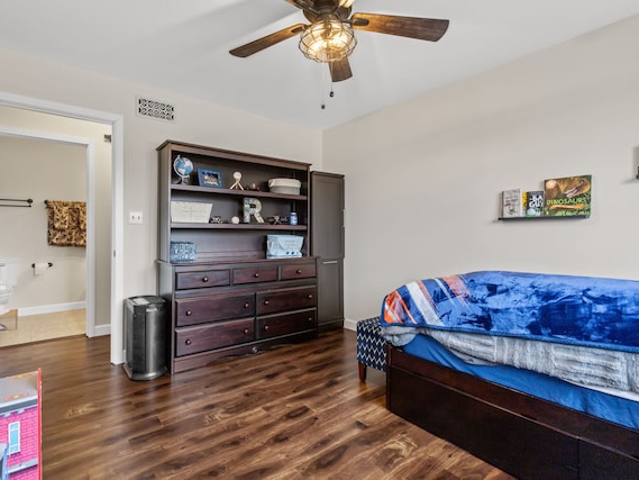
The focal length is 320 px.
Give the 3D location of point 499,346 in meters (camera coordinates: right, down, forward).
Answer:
(0.88, 0.53, 1.63)

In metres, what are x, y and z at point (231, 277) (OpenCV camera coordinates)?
(-0.82, 0.34, 2.99)

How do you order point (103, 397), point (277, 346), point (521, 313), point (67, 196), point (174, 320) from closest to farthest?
1. point (521, 313)
2. point (103, 397)
3. point (174, 320)
4. point (277, 346)
5. point (67, 196)

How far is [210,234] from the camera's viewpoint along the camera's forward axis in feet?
11.2

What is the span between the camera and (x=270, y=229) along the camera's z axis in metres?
3.80

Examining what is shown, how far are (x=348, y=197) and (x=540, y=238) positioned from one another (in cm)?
211

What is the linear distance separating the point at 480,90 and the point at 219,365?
10.9 feet

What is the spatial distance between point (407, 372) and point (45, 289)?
207 inches

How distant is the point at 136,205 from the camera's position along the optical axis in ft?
9.88

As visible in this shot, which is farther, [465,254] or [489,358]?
[465,254]

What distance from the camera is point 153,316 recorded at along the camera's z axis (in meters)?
2.62

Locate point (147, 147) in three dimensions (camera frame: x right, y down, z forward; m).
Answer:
(-1.66, -0.89, 3.07)

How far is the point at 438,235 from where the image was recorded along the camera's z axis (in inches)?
123

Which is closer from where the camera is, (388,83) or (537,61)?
(537,61)

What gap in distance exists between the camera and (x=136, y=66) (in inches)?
107

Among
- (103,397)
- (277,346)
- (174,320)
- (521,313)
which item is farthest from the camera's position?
(277,346)

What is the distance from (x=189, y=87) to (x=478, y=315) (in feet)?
10.3

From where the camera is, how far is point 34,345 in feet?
10.7

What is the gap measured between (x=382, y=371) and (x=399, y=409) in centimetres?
63

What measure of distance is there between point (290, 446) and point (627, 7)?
10.8 ft

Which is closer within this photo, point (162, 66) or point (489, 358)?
point (489, 358)

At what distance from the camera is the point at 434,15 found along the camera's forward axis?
2.11m

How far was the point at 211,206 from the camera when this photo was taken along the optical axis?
326cm
